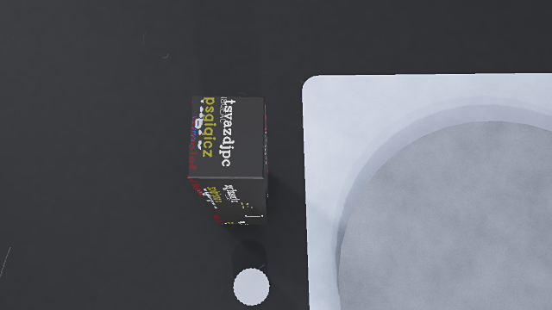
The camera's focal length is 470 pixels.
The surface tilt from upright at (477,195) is 89 degrees.
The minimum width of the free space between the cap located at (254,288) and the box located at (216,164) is 4 cm.
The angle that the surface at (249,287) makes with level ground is 0 degrees.
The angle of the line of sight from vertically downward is 17 degrees.
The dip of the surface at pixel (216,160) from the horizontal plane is 0 degrees.
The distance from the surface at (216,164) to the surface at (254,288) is 14 cm.
